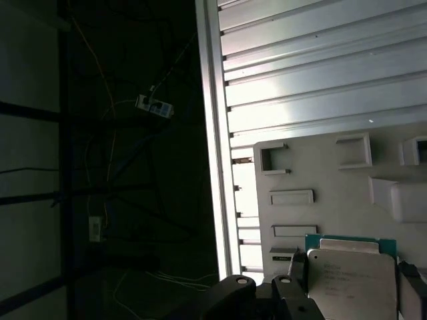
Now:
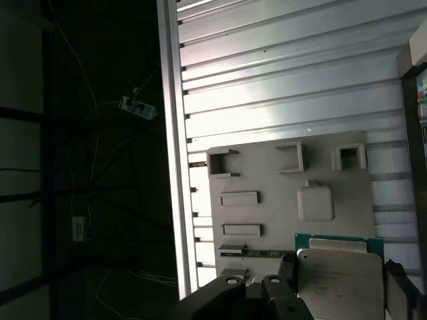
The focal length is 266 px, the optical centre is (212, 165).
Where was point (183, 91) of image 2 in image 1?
[225, 82]
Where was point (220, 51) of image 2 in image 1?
[266, 37]
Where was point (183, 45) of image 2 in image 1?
[224, 32]
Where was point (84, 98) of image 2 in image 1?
[100, 97]
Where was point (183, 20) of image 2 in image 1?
[223, 6]
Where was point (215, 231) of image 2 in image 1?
[263, 233]
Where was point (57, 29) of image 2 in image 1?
[73, 29]
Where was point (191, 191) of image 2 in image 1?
[235, 190]
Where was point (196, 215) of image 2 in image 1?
[239, 215]
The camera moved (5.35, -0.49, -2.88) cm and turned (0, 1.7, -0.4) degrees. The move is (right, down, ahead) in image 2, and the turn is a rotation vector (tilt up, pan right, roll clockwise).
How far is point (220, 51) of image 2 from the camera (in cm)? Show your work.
Match in image 1: (266, 37)
Lens distortion: small
Corrected for the turn = (266, 37) rotated by (0, -1.7, 0.4) degrees = (259, 38)
Parallax in x = 259 − 220 = 39 px
Pixels from centre = 259 − 212 = 47 px
Depth = (focal length × move right − pixels from centre × move ahead) ÷ parallax = (266 × 5.35 − 47 × (-2.88)) ÷ 39 = (1423.1 − (-135.36)) ÷ 39 = 1558.46 ÷ 39 = 40.0 cm
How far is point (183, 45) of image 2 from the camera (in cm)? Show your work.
Match in image 1: (224, 32)
Lens distortion: small
Corrected for the turn = (224, 32) rotated by (0, -1.7, 0.4) degrees = (217, 32)
Parallax in x = 217 − 183 = 34 px
Pixels from centre = 217 − 212 = 5 px
Depth = (focal length × move right − pixels from centre × move ahead) ÷ parallax = (266 × 5.35 − 5 × (-2.88)) ÷ 34 = (1423.1 − (-14.4)) ÷ 34 = 1437.5 ÷ 34 = 42.3 cm
